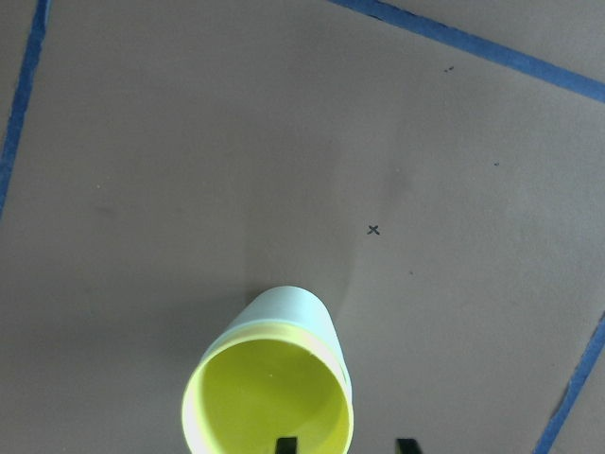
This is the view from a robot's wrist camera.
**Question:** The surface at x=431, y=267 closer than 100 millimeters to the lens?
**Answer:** no

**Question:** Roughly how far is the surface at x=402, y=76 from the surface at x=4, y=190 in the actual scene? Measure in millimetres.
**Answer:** 262

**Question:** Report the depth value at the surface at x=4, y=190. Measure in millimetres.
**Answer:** 281

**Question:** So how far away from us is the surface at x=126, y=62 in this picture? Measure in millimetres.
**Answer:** 266

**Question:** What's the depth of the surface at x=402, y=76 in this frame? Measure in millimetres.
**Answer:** 263

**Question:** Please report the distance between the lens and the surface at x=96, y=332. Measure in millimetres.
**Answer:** 296

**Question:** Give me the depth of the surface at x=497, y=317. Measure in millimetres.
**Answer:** 288

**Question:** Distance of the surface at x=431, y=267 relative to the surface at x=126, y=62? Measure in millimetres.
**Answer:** 230

